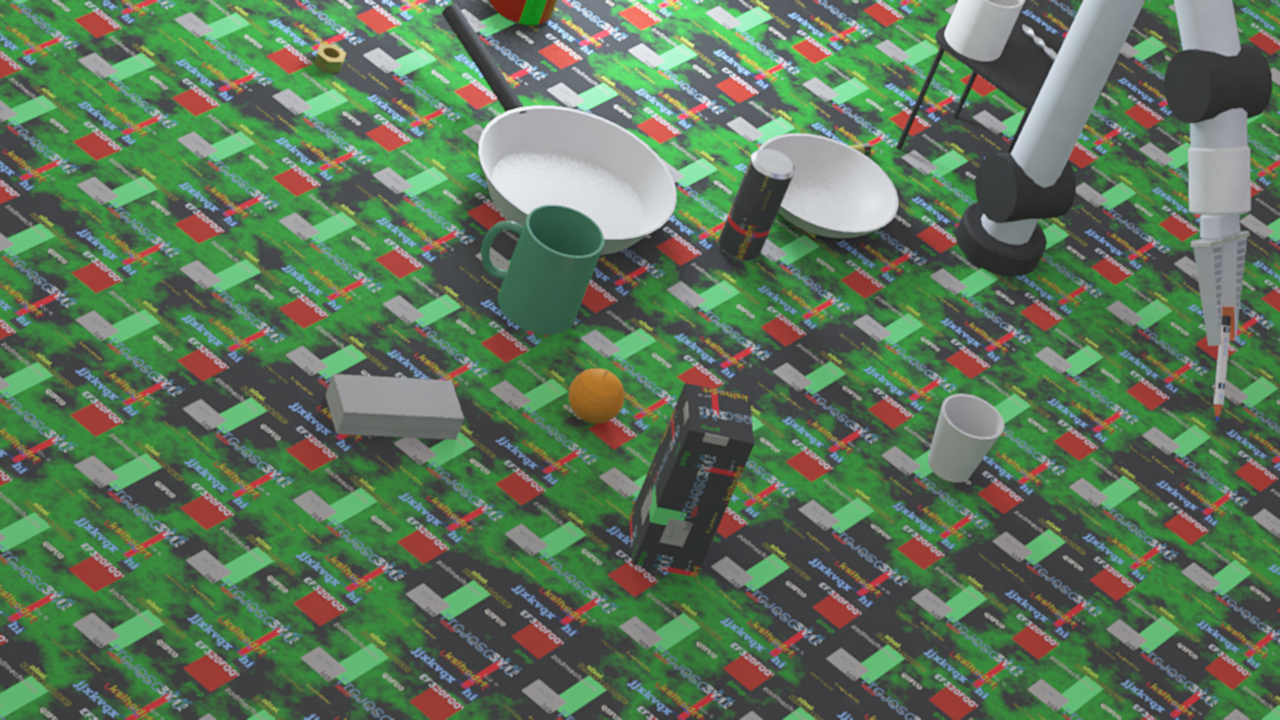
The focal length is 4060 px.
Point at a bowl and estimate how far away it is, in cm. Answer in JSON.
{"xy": [833, 187], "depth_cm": 492.3}
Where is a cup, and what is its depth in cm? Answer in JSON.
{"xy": [963, 436], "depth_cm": 451.7}
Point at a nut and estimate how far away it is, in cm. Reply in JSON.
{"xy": [329, 58], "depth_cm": 478.7}
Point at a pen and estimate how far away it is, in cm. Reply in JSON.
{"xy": [1222, 364], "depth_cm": 459.6}
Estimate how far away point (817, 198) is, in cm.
489.9
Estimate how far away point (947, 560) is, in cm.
446.3
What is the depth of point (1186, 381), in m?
4.854
